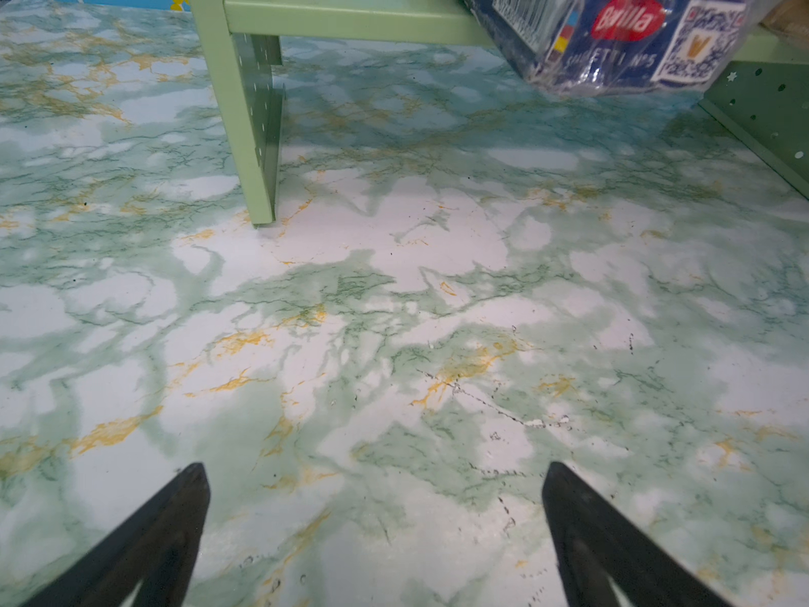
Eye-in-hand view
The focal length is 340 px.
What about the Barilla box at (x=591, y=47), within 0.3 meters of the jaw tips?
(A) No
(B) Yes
(B)
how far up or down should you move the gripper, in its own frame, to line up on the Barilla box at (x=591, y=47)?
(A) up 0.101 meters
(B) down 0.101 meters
(A)
